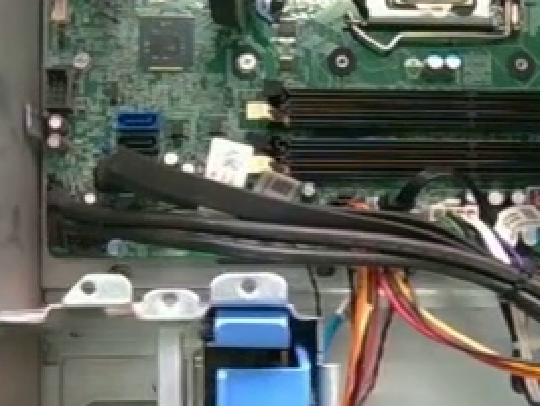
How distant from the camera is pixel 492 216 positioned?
1.047ft

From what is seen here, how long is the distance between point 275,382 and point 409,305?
98 mm

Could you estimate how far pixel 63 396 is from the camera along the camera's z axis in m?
0.325

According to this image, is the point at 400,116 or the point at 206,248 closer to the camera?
the point at 206,248

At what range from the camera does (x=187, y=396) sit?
0.187 m

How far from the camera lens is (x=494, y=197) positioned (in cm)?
32.1

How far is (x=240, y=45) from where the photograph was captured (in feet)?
1.096

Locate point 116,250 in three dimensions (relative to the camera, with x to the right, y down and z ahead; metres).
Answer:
(-0.061, 0.019, 0.318)

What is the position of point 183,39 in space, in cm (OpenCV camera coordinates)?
(-3.5, -6.5, 33.2)

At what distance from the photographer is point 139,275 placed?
32.7 centimetres

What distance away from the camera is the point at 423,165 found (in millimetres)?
323

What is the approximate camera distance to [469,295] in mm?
344

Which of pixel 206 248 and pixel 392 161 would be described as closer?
pixel 206 248

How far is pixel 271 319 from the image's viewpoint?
0.588 feet

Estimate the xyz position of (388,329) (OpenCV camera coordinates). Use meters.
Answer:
(0.051, 0.055, 0.340)

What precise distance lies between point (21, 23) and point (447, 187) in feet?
0.571

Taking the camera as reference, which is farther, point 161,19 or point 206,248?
point 161,19

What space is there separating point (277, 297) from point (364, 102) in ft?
0.535

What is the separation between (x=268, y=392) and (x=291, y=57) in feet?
0.606

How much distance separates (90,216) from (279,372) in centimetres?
12.3

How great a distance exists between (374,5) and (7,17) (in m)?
0.143
